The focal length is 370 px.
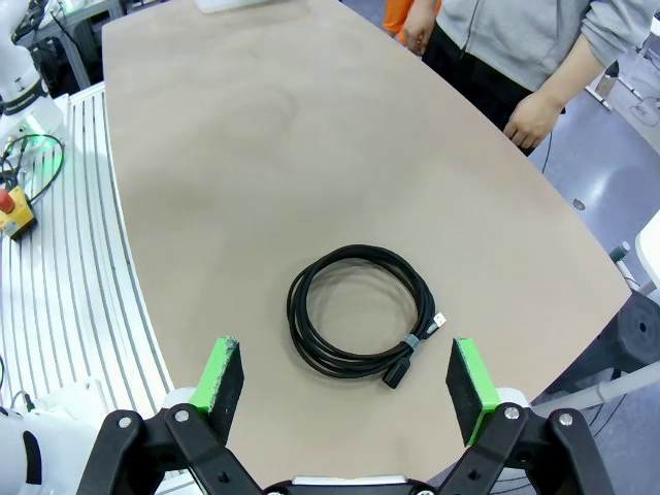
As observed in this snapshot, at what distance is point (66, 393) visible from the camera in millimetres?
436

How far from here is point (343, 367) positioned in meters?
0.354

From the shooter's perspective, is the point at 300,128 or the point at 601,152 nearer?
the point at 300,128

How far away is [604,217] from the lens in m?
1.681

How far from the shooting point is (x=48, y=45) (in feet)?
5.046

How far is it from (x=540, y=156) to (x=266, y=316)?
2.045 m

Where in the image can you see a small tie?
(413, 341)

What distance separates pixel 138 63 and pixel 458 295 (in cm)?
74.1

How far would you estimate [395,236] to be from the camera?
1.483 ft

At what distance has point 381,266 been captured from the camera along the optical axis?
42.6 cm

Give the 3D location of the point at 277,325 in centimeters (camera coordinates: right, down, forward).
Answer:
(-5.7, 7.5, 38.6)

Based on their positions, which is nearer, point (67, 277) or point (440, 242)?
point (440, 242)

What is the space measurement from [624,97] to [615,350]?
9.836 ft

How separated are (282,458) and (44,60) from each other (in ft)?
8.373

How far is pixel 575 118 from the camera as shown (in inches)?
83.80

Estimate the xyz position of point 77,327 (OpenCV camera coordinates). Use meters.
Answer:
(-0.416, 0.120, 0.503)

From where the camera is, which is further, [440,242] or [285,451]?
[440,242]

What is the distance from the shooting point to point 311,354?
36.0 centimetres
